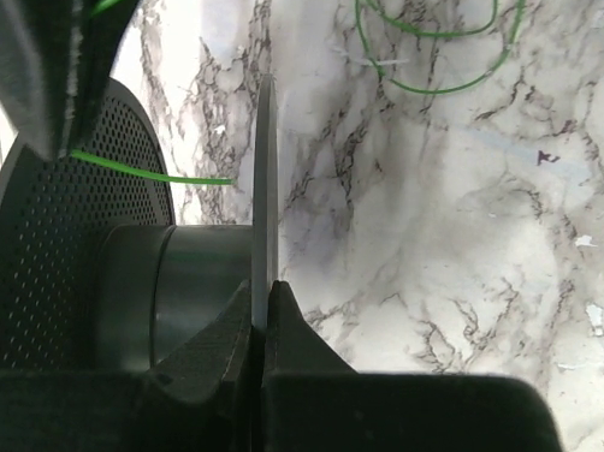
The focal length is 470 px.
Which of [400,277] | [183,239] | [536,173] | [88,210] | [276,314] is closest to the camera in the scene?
[276,314]

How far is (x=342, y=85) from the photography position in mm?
265

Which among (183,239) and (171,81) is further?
(171,81)

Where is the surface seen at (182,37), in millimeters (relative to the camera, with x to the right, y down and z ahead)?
(-78, -123, 305)

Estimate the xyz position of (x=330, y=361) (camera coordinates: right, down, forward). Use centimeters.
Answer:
(0.5, 2.4, 8.3)

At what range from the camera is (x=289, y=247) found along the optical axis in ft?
1.081

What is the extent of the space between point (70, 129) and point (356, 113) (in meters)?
0.190

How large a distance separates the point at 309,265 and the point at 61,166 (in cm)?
20.7

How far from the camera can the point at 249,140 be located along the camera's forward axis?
310 millimetres

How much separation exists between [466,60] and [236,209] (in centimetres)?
18.2

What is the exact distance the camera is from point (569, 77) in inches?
8.33

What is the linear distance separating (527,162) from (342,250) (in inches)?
4.82

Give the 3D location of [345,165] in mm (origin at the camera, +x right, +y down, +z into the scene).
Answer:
(26, -36, 283)

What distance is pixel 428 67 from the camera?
23.9 centimetres

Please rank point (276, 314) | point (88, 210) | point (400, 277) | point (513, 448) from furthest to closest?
point (400, 277)
point (88, 210)
point (276, 314)
point (513, 448)

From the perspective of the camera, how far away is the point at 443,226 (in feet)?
0.880

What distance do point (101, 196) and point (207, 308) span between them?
2.29 inches

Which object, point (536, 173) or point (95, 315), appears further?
point (536, 173)

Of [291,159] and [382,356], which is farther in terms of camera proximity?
[382,356]

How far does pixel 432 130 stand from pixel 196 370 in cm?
20.7

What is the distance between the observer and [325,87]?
0.270 metres

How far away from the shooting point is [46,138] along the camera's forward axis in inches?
3.86

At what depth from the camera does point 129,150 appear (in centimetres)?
20.4
